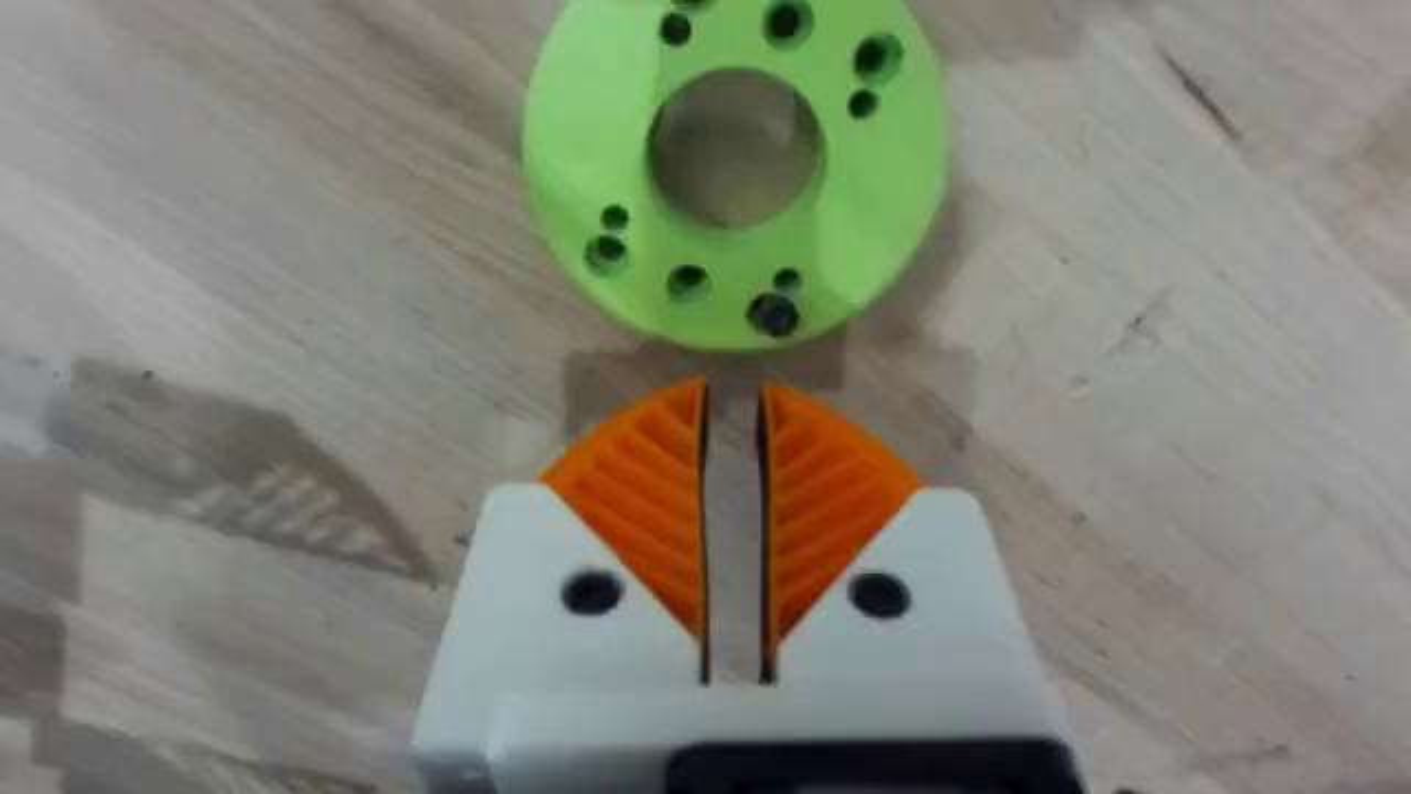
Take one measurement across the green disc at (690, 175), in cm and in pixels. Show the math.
Physical size ~ 8.9 cm
Edges: (525, 175), (944, 175)
Size in the image = 944 - 525 = 419 px
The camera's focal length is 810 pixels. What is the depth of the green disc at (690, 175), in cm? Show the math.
Distance = focal length * physical size / size in the image = 810 * 8.9 / 419 = 17.2 cm
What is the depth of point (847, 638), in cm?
12.3
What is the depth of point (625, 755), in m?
0.107
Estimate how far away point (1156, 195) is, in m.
0.191
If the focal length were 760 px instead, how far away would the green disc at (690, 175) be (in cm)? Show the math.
Distance = focal length * physical size / size in the image = 760 * 8.9 / 419 = 16.1 cm
